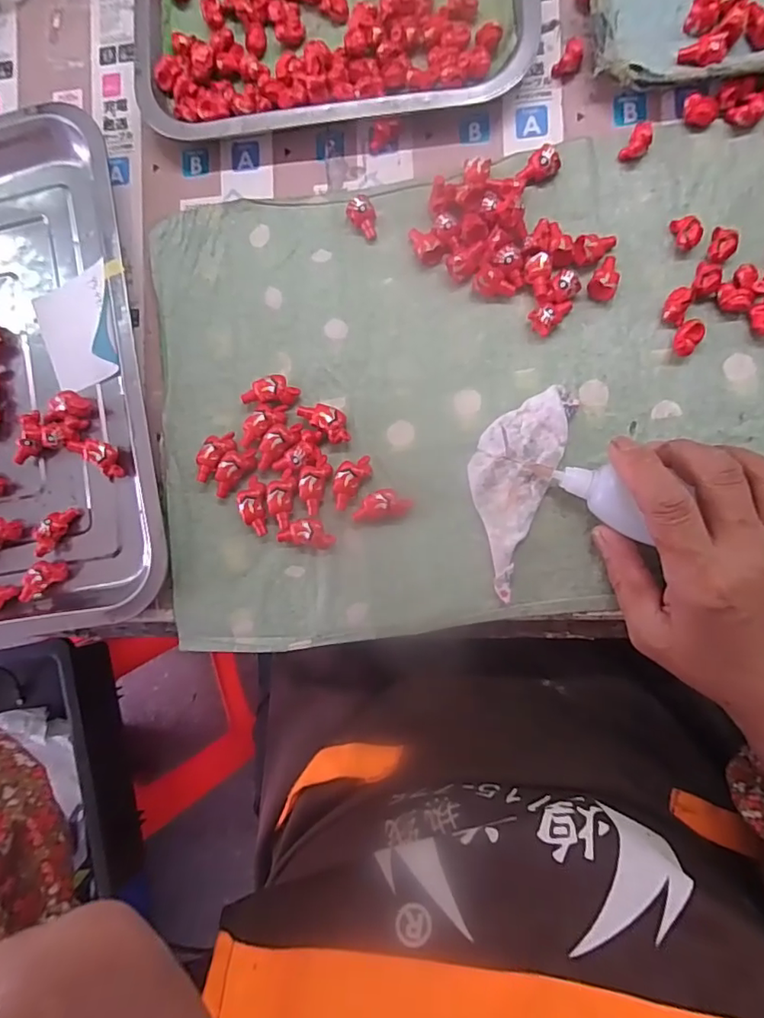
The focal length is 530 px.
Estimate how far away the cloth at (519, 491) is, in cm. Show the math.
Edges: (566, 393), (494, 590)
Real size ~ 13.0 cm
Size in the image = sqrt((566 - 494)**2 + (590 - 393)**2) = 210 px
Depth = focal length * real size / size in the image = 530 * 13.0 / 210 = 32.8 cm
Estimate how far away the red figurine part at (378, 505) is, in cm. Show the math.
Edges: (356, 510), (410, 509)
Real size ~ 3.5 cm
Size in the image = sqrt((410 - 356)**2 + (510 - 509)**2) = 54 px
Depth = focal length * real size / size in the image = 530 * 3.5 / 54 = 34.4 cm
